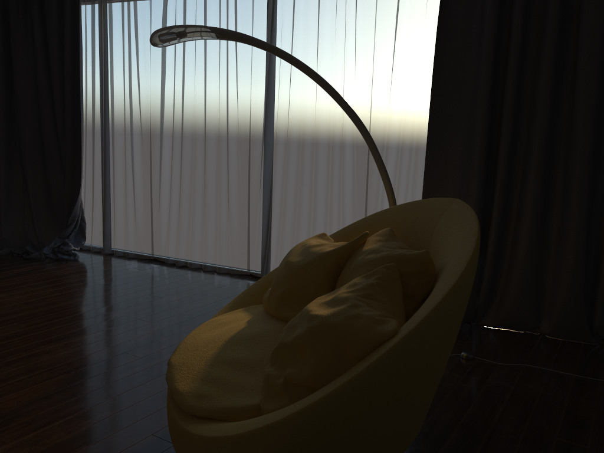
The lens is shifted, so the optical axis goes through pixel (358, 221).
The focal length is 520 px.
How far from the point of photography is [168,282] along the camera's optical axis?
434 centimetres

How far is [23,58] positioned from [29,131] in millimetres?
705

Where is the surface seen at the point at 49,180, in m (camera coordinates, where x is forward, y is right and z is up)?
(5.19, -3.09, 0.41)

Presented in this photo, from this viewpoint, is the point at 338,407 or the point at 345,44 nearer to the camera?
the point at 338,407

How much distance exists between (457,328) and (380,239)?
71 centimetres

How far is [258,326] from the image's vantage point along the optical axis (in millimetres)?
2119

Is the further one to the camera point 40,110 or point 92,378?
point 40,110

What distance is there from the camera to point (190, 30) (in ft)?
8.66

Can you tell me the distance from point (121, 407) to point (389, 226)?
4.75ft

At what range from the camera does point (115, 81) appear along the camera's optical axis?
491 centimetres

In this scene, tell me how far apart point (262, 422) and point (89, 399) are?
1418mm

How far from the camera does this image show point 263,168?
4366 mm

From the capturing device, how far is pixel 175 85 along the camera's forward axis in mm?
4662

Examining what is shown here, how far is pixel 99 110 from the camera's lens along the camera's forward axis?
5064 millimetres

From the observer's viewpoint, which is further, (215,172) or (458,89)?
(215,172)

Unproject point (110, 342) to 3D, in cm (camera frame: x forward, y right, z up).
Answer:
(302, -145, -70)

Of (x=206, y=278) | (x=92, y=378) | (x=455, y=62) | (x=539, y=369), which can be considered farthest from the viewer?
(x=206, y=278)

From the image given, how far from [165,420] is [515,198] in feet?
7.96

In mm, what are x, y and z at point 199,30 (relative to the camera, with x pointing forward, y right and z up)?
(2651, -816, 973)

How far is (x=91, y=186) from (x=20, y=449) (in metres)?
3.78

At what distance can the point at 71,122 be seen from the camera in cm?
497

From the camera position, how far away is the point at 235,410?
155 centimetres

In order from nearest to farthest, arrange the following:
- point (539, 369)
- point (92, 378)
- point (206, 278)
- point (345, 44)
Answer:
point (92, 378) → point (539, 369) → point (345, 44) → point (206, 278)
